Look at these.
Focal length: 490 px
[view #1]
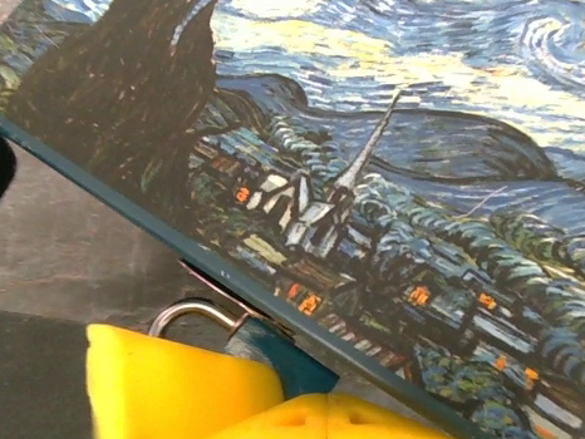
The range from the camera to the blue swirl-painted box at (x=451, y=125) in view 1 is 8.7 cm.
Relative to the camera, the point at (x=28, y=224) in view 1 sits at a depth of 20.8 cm.
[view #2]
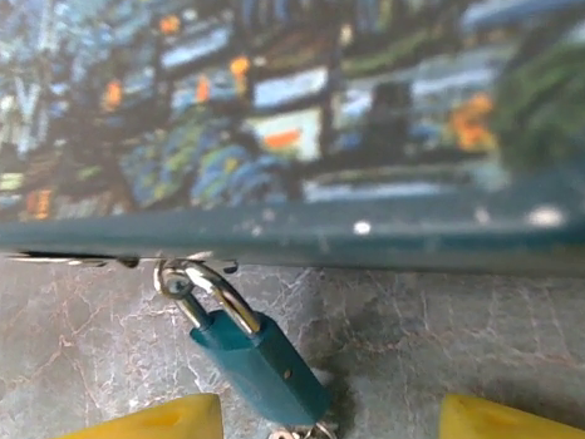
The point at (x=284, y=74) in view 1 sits 10.1 cm from the camera.
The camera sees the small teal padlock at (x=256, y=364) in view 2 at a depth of 9.6 cm.
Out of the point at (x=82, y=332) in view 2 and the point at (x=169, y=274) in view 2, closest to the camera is the point at (x=169, y=274) in view 2.
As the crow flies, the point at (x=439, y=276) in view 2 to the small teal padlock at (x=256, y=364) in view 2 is 4.2 cm.
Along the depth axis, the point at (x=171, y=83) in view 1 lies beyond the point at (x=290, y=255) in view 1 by 2.1 cm.
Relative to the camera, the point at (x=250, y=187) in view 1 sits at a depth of 9.3 cm.
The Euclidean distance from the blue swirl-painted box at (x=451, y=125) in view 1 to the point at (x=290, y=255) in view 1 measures 3.7 cm.
